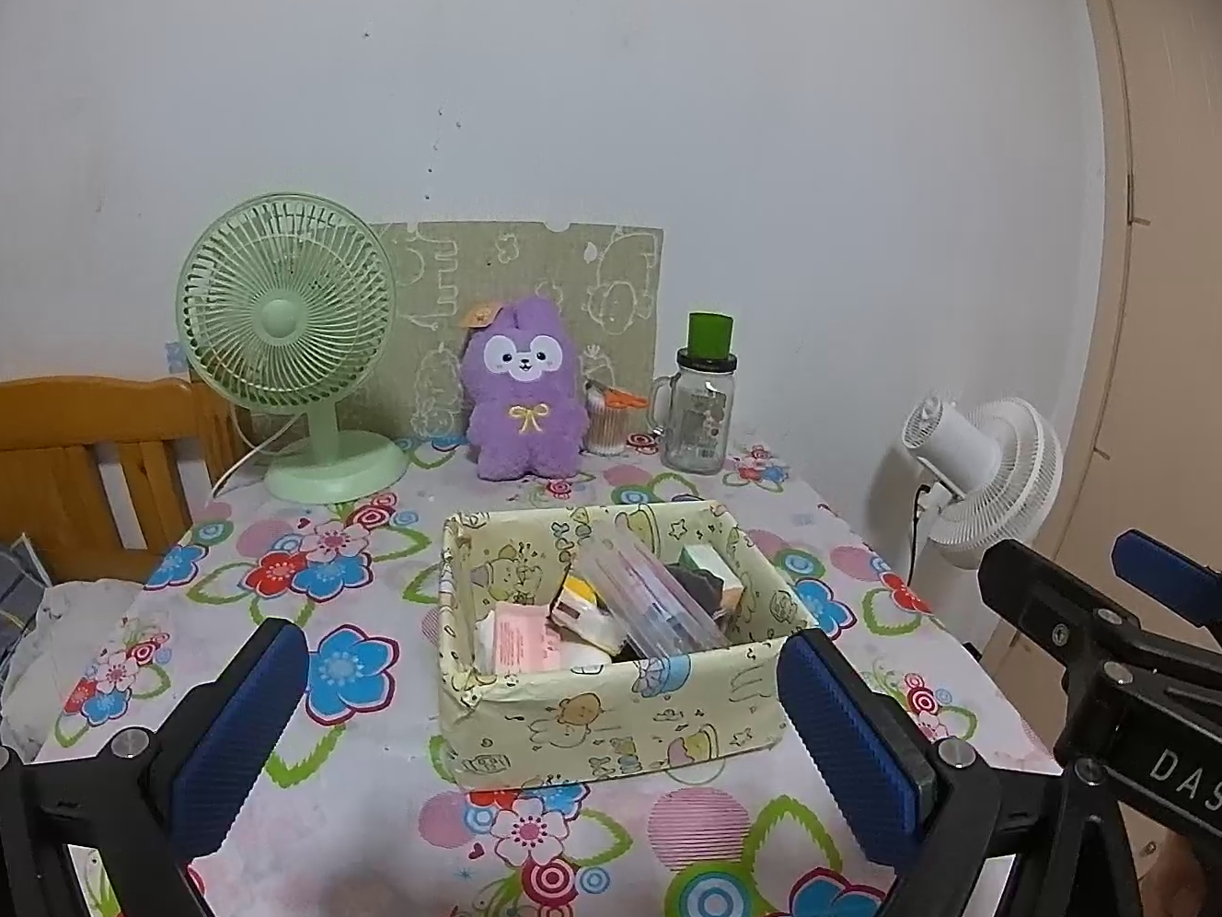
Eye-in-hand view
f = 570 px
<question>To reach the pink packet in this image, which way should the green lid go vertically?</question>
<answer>down</answer>
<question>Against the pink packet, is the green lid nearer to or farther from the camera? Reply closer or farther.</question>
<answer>farther</answer>
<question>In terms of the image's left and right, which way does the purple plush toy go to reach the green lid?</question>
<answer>right</answer>
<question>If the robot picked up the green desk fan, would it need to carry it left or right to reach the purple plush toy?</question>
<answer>right</answer>
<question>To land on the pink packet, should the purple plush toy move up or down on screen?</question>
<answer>down</answer>
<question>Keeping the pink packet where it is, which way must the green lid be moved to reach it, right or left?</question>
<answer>left</answer>
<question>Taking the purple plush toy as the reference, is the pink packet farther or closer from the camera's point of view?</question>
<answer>closer</answer>
